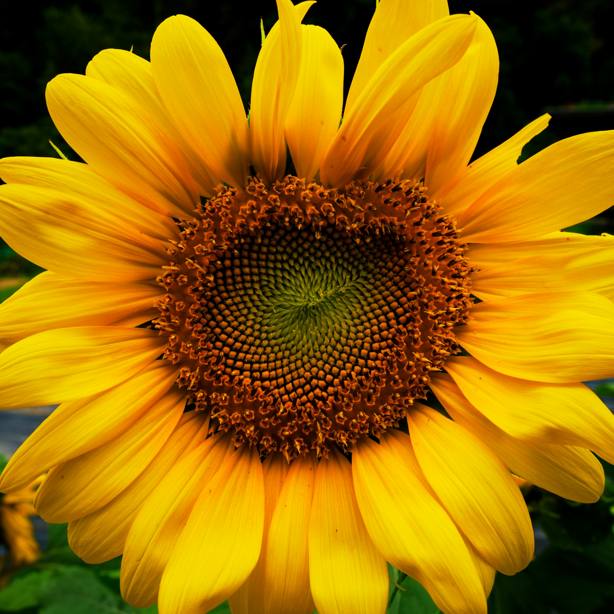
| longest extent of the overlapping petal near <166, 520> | 67mm |
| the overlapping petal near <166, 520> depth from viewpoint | 282mm |
